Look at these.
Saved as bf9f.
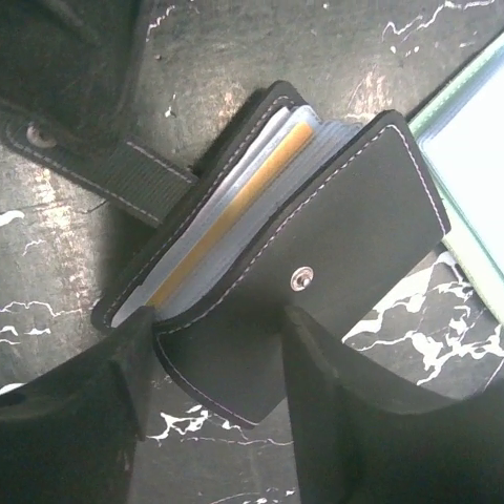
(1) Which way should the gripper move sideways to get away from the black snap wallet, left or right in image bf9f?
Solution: left
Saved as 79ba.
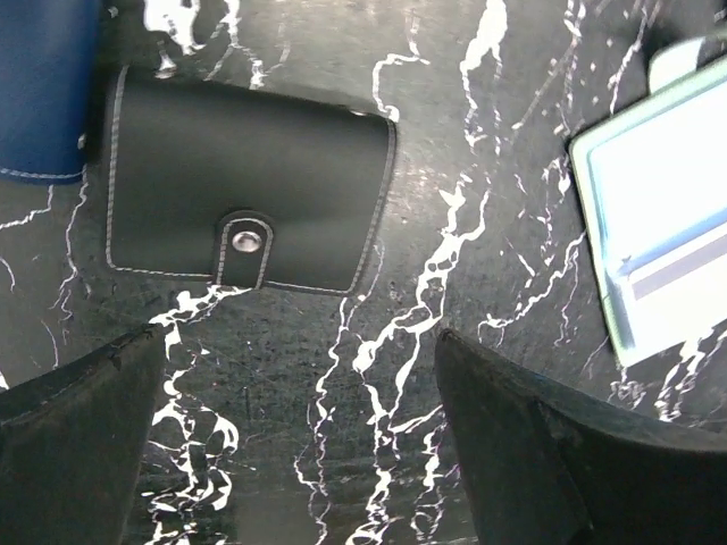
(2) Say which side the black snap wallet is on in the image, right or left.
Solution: left
